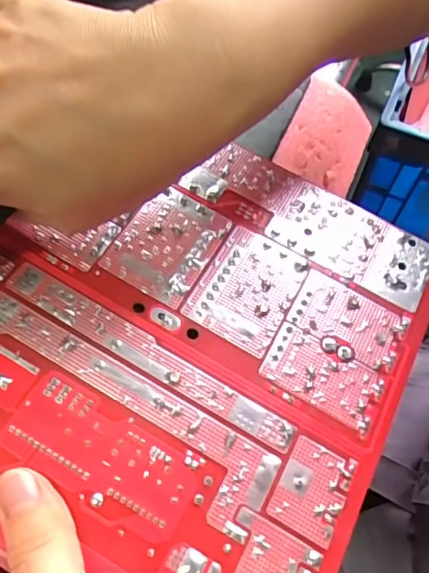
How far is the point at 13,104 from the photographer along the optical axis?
164mm

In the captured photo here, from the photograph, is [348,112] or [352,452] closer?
[352,452]

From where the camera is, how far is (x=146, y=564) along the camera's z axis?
0.17 meters

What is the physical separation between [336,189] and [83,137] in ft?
0.66

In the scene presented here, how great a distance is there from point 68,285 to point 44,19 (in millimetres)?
95

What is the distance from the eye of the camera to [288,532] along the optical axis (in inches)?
7.18

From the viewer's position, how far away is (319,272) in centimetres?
23.4

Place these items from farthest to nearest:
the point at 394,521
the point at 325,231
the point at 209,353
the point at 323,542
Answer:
the point at 394,521 > the point at 325,231 > the point at 209,353 > the point at 323,542

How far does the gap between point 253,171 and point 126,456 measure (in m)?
0.14

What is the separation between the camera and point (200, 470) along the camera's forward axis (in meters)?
0.19

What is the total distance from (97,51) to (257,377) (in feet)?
0.42

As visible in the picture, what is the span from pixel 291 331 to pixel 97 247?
8.8 cm

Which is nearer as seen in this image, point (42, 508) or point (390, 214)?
point (42, 508)

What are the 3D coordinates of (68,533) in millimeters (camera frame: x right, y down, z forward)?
(-45, 76, 160)

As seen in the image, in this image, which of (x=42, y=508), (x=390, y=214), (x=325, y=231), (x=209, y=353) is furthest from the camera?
(x=390, y=214)

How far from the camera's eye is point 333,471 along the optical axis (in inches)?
7.67

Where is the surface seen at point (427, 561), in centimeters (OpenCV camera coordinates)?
(12.4, 16.0, 30.9)

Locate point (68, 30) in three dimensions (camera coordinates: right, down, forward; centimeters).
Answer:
(-4.8, -8.4, 17.2)

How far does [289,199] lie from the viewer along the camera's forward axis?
9.87 inches

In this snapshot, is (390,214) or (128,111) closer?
(128,111)

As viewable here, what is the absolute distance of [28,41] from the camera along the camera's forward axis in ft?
0.55

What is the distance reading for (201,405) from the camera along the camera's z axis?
0.649ft

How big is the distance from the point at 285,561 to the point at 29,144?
0.16 meters
